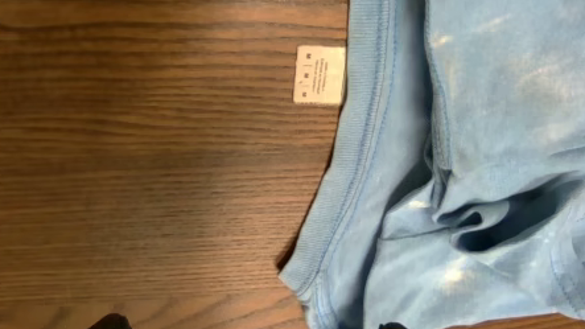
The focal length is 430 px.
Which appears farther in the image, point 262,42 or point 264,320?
point 264,320

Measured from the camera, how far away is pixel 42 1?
16.9 cm

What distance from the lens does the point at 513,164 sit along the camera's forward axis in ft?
0.785

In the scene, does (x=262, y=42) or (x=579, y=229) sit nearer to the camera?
(x=262, y=42)

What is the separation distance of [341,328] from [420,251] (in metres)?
0.069

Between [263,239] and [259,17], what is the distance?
0.114m

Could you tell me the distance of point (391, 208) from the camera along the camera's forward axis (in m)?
0.239

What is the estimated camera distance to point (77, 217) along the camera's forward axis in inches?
8.21

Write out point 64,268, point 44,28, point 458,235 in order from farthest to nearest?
point 458,235
point 64,268
point 44,28

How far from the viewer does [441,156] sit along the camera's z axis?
22.3 cm

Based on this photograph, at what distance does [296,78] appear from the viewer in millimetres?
201

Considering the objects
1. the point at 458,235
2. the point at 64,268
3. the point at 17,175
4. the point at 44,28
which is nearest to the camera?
the point at 44,28

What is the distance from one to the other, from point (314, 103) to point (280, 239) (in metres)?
0.077

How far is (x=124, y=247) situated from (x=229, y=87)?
102 mm

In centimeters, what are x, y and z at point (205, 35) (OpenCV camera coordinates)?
(-3.8, -5.6, 18.6)

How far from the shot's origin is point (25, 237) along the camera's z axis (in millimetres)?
207

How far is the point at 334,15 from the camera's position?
194 millimetres

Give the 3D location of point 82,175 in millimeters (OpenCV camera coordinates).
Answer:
(-102, 5, 200)

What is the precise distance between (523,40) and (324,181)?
115 millimetres

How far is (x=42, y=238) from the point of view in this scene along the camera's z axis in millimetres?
210

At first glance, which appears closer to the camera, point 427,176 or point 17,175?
point 17,175

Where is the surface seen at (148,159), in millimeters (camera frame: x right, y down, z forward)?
(-70, -3, 203)

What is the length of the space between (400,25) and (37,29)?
0.157m
